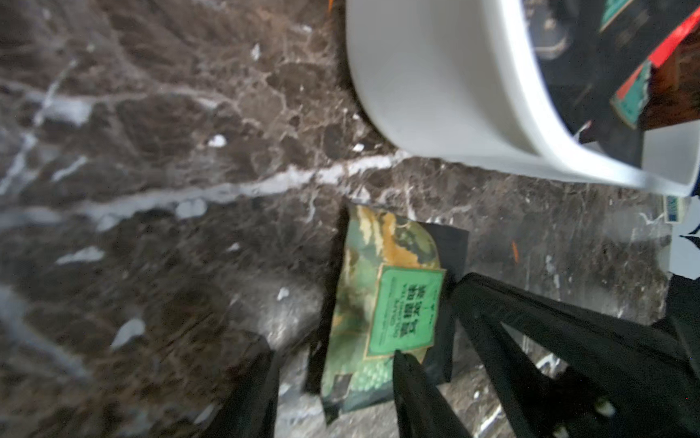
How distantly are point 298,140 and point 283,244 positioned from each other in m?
0.035

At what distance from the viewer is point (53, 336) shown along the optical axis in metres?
0.064

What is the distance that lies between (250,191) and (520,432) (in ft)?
0.448

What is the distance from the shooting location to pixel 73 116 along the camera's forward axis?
0.206 feet

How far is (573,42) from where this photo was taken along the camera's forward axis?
9.7cm

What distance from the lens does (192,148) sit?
7.8cm

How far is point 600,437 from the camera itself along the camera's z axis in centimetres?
9.7

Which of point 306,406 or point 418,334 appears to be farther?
point 418,334

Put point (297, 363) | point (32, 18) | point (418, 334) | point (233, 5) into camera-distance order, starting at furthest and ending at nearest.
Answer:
point (418, 334) → point (297, 363) → point (233, 5) → point (32, 18)

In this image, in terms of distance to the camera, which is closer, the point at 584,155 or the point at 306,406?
the point at 584,155

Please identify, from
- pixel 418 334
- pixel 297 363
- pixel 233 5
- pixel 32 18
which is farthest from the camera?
pixel 418 334

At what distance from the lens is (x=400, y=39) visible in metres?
0.073

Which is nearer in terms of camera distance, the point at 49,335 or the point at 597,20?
the point at 49,335

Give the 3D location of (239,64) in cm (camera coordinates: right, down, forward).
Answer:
(-3.5, -4.6, 8.4)

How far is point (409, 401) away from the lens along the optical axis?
0.074 m

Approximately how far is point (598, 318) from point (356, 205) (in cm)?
9.4

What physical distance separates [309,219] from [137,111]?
5.9cm

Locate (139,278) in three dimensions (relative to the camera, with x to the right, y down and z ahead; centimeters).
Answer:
(-5.9, 1.5, 7.3)

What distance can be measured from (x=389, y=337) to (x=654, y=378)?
0.261ft

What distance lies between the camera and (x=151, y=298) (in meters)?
0.075

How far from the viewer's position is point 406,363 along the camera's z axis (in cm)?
8.6

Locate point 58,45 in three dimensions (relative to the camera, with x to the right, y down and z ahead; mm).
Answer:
(-70, -39, 60)
